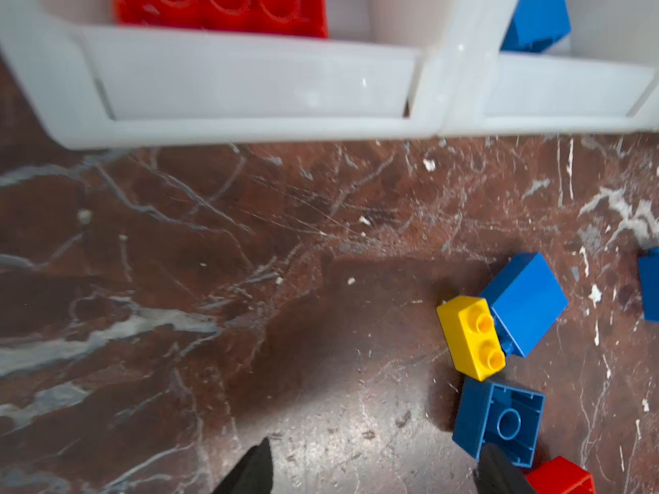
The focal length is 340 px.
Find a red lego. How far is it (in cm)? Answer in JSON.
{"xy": [561, 481], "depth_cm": 17.0}
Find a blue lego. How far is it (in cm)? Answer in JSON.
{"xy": [500, 412], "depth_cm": 15.4}
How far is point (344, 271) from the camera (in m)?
0.150
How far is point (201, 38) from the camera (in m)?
0.090
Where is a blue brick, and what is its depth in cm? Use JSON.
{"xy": [524, 294], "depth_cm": 16.5}
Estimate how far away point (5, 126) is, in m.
0.110
